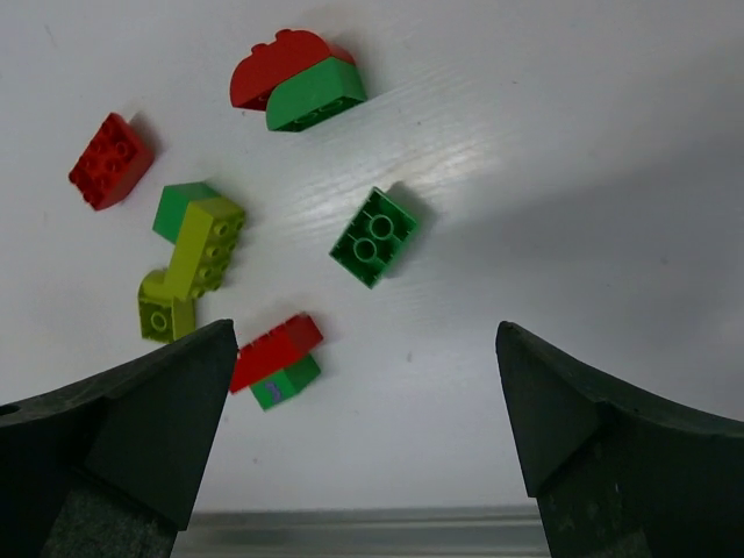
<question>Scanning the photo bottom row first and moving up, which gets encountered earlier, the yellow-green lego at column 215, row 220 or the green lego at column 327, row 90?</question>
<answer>the yellow-green lego</answer>
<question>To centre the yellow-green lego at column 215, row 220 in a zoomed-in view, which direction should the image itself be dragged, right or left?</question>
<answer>right</answer>
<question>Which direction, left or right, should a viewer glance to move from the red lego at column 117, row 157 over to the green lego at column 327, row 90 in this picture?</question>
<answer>right</answer>
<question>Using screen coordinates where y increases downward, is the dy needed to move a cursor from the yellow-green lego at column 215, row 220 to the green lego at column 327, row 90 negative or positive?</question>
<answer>negative</answer>
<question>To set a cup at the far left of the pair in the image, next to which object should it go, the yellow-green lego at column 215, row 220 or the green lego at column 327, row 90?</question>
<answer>the yellow-green lego</answer>
